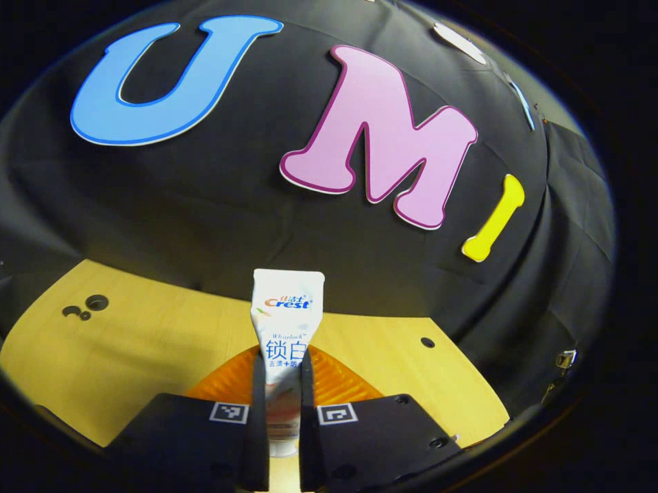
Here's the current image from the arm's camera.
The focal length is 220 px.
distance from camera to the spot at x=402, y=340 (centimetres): 46.1
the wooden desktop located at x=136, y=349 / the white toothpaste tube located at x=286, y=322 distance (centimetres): 26.9
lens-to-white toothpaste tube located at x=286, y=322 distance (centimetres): 11.3
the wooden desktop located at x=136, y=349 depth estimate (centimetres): 18.1
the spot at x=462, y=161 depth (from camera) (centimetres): 35.2
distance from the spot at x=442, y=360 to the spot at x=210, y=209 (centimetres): 62.4
